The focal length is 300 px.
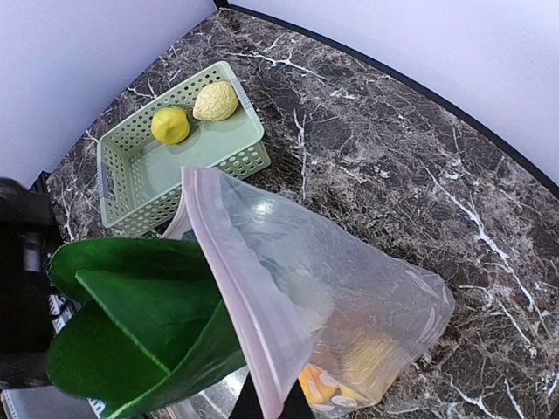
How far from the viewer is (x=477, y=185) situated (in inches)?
14.51

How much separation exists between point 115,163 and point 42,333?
45.7cm

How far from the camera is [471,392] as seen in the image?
0.918 feet

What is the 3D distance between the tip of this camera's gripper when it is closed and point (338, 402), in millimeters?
270

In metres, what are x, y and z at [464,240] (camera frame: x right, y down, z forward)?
(0.265, 0.042, 0.351)

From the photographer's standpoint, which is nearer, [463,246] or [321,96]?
[463,246]

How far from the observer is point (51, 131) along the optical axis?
642 millimetres

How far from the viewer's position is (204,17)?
0.732m

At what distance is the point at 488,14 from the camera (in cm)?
25.3

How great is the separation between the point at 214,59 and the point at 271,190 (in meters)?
0.373

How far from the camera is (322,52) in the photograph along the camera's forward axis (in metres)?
0.532

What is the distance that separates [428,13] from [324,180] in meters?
0.306

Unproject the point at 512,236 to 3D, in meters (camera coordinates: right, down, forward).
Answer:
(0.342, 0.037, 0.329)

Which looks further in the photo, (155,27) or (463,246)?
(155,27)

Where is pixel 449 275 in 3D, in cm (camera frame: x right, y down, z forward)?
(23.6, 8.7, 34.3)

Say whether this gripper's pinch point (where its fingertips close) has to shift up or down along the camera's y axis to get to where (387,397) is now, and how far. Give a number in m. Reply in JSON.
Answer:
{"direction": "down", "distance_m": 0.189}

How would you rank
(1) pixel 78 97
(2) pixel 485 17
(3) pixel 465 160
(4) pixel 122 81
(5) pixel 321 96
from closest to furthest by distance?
(2) pixel 485 17, (3) pixel 465 160, (5) pixel 321 96, (1) pixel 78 97, (4) pixel 122 81

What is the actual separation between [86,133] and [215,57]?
0.394 meters

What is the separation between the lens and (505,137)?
0.375 metres

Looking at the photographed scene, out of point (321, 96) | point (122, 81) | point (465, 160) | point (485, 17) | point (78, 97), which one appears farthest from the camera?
point (122, 81)

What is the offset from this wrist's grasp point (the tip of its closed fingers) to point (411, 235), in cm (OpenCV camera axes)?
(19.1, -1.8, 28.3)

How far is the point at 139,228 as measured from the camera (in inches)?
18.55

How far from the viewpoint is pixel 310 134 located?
47.4cm

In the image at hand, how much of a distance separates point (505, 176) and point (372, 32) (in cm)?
33.5

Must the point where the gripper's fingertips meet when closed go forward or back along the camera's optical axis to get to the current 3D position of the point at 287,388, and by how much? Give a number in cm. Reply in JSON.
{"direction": "back", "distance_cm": 2.5}

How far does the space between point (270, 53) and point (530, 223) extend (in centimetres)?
57.3

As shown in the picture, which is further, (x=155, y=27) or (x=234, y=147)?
(x=155, y=27)
